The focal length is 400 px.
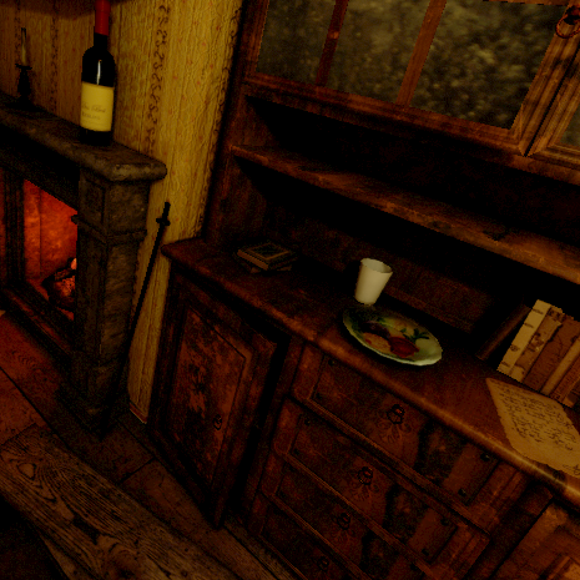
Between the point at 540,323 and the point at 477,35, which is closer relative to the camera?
the point at 477,35

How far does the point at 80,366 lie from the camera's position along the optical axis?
69.5 inches

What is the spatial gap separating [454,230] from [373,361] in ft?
1.34

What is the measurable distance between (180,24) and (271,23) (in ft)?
1.00

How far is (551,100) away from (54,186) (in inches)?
73.1

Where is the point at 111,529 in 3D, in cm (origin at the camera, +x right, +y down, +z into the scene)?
(-64, 84, 143)

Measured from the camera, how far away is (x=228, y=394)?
4.54 ft

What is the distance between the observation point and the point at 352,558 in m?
1.38

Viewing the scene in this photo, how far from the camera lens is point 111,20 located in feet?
4.43

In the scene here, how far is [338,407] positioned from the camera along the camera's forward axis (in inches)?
49.3

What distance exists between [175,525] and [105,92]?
1620mm

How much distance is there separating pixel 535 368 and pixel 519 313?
6.3 inches

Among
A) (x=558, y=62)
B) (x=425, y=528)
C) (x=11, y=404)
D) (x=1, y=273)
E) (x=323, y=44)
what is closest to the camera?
(x=558, y=62)

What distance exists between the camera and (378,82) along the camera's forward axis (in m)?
1.02

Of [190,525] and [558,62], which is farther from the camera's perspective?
[190,525]

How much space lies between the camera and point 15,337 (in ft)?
7.00

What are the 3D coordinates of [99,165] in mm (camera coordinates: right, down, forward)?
(-633, -414, 1241)

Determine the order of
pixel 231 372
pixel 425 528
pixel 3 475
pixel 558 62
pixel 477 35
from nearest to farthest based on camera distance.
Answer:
pixel 558 62
pixel 477 35
pixel 425 528
pixel 231 372
pixel 3 475

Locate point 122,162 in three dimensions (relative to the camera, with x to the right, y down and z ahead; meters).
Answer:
(-0.56, -0.43, 1.27)

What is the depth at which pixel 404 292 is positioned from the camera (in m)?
1.54

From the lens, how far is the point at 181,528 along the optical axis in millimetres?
1559

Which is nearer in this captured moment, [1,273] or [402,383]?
[402,383]

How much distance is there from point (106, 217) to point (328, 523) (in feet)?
4.26
